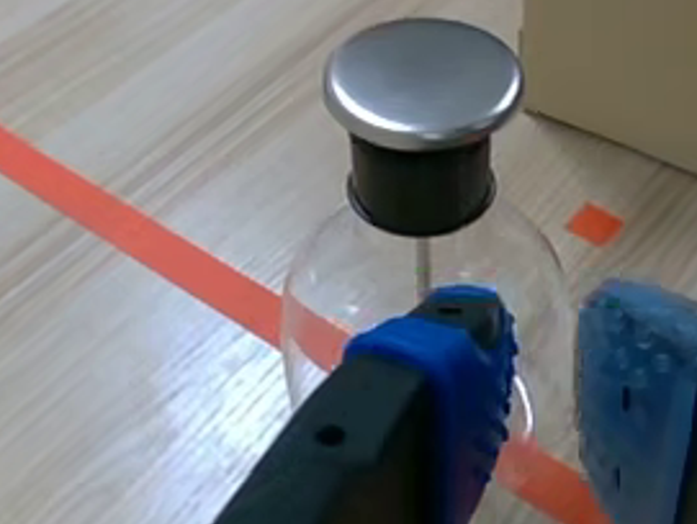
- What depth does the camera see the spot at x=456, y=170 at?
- about 10.1 in
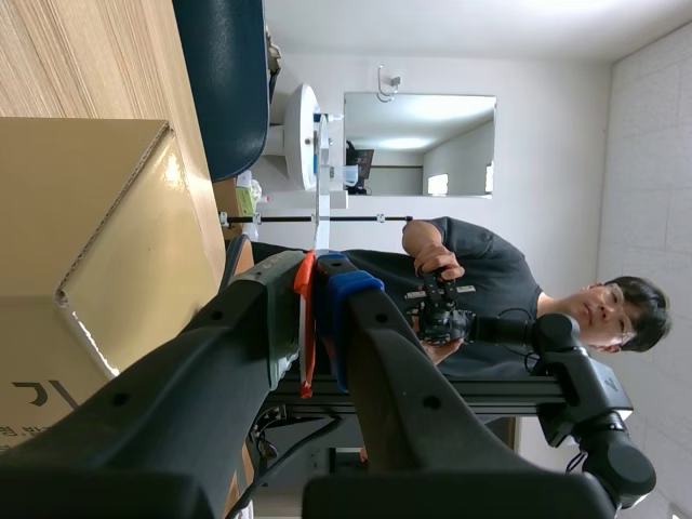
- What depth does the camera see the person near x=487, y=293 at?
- about 42.8 in
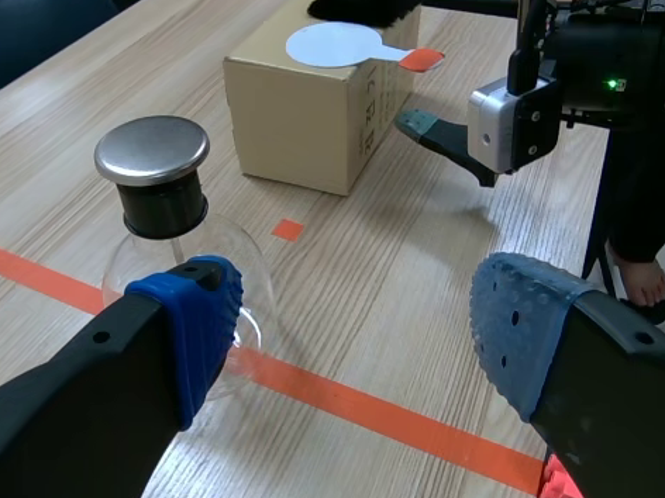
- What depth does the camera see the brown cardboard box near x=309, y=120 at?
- about 15.9 in
